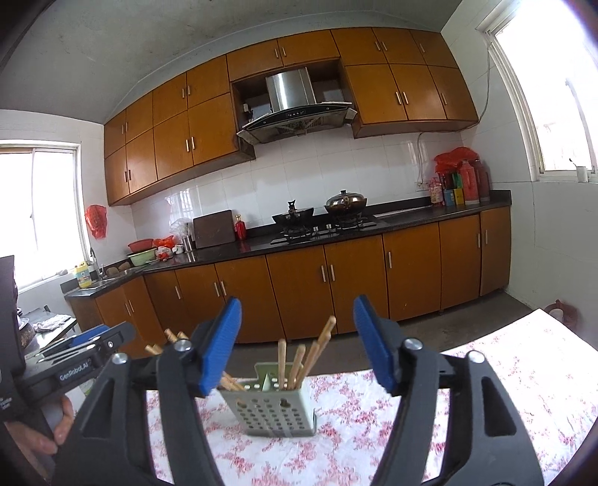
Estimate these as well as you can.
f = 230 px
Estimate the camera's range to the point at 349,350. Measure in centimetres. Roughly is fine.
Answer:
143 cm
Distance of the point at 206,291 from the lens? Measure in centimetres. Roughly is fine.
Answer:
159 cm
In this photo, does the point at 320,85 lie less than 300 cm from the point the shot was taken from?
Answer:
yes
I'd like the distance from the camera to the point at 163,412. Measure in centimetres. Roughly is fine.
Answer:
5 cm
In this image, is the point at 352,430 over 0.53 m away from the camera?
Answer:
no
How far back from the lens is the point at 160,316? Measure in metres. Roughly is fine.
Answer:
1.71 m
